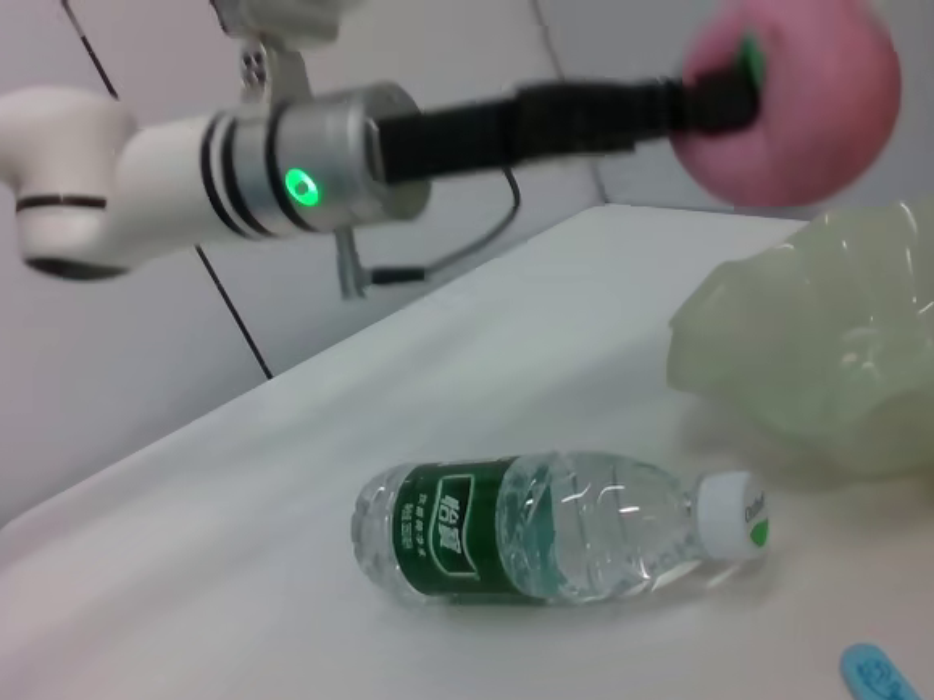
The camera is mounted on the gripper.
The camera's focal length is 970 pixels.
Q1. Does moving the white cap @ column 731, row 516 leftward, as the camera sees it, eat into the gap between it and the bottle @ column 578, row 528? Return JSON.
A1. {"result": "yes"}

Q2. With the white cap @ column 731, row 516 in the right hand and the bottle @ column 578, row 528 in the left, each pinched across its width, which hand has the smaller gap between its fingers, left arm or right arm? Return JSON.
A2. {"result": "right arm"}

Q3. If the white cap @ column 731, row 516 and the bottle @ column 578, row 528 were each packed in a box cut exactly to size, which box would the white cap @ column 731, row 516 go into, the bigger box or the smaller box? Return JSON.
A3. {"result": "the smaller box"}

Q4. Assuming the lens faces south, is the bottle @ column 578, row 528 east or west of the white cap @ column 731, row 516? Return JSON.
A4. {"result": "east"}

